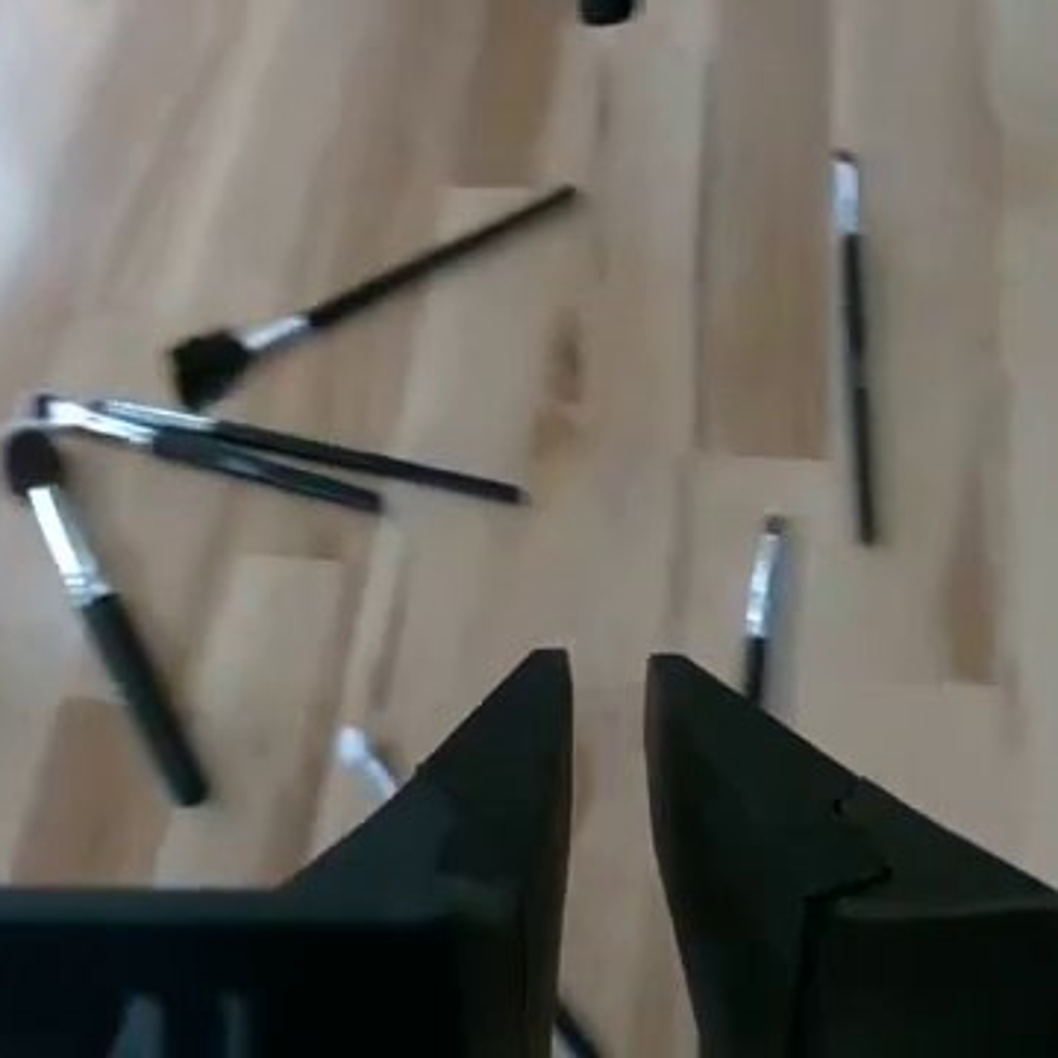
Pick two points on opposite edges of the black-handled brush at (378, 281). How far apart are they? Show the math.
Physical size ≈ 14.9 cm
Edges: (175, 383), (569, 186)
Size in pixels = √((569 - 175)² + (383 - 186)²) = 441 px
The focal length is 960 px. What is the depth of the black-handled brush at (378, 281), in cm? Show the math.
Distance from the camera = focal length · physical size / size in pixels = 960 · 14.9 / 441 = 32.4 cm
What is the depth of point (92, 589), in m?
0.285
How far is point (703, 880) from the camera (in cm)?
8.2
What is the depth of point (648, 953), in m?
0.233
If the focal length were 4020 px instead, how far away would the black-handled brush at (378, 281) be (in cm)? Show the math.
Distance from the camera = focal length · physical size / size in pixels = 4020 · 14.9 / 441 = 135.8 cm
